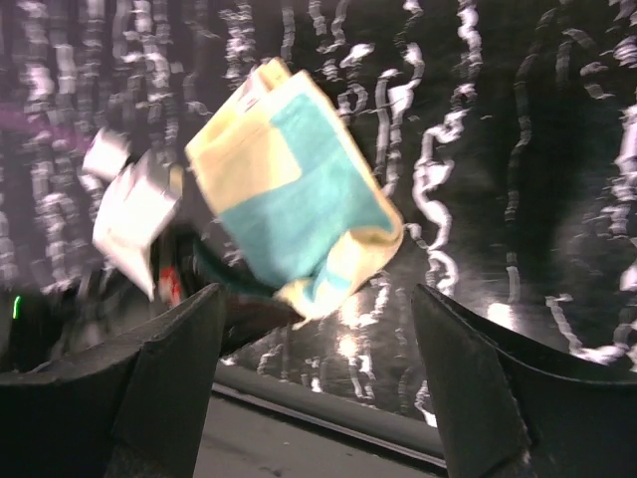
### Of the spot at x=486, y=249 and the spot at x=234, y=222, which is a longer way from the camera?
The spot at x=234, y=222.

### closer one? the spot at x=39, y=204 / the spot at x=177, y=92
The spot at x=177, y=92.

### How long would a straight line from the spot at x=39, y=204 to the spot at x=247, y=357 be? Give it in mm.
354 mm.

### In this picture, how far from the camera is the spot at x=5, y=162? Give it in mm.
518 mm.

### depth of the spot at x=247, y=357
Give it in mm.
386 mm.

